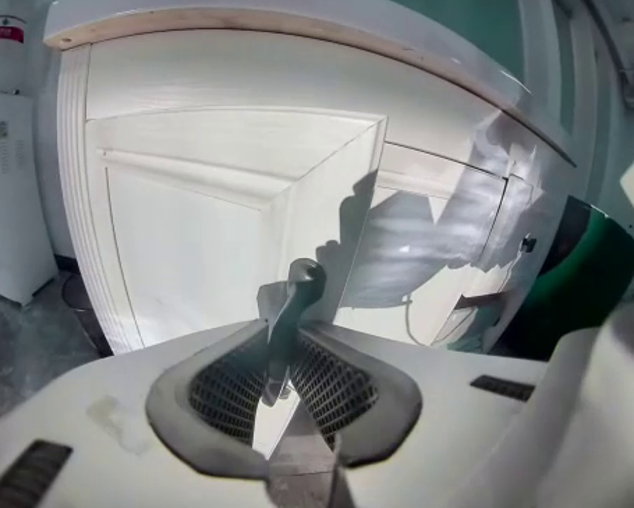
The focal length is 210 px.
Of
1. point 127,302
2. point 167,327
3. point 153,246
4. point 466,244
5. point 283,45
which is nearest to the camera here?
point 283,45

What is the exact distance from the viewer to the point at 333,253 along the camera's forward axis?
0.255m

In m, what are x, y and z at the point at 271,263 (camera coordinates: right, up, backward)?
(-0.055, -0.012, -0.250)

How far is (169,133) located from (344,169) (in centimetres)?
18.7

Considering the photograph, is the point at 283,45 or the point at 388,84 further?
the point at 388,84

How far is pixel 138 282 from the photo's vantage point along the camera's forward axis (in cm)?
22.4

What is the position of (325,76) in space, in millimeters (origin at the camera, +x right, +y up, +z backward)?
(16, 170, -163)

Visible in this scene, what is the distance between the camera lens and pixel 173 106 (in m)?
0.140

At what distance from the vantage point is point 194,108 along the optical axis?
147 millimetres

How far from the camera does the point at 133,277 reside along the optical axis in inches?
8.56

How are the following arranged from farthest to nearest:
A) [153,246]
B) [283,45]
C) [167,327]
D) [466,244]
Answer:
[466,244] > [167,327] > [153,246] > [283,45]

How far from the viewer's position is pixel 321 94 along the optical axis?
172 mm

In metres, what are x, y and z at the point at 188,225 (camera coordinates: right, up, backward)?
(-0.142, 0.029, -0.205)

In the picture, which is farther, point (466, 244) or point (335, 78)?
point (466, 244)

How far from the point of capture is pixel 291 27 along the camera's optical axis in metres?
0.125

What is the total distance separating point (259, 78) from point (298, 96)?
1.65 inches

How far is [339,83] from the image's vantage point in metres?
0.170

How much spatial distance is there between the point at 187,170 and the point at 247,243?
105 mm

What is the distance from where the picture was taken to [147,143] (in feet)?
0.489

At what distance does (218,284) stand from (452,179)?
0.335 m

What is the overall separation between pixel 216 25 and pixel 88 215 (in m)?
0.263

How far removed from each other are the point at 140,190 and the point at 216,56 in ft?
0.536
